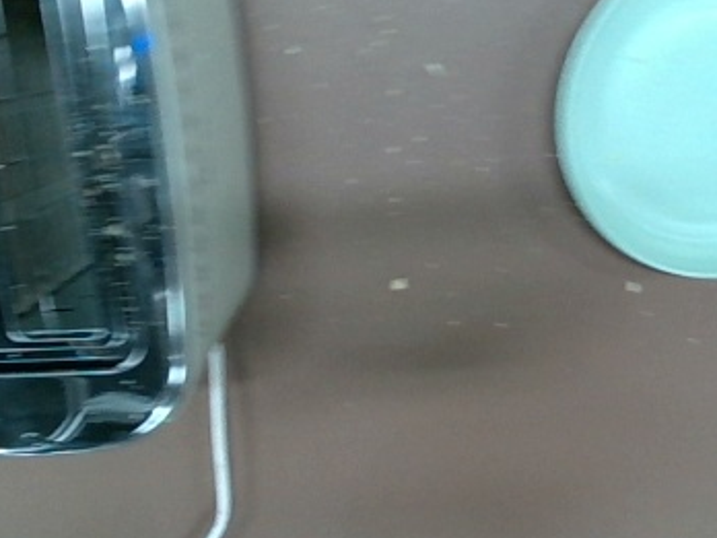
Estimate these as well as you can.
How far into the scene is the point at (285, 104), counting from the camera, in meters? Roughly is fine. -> around 0.48 m
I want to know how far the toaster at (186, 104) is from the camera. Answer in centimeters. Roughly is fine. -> around 34 cm
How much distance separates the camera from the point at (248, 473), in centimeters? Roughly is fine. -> around 56 cm
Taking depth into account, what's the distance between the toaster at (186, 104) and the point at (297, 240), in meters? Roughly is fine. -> around 0.18 m
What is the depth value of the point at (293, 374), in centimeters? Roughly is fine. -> around 53 cm
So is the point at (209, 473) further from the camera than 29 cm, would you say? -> yes
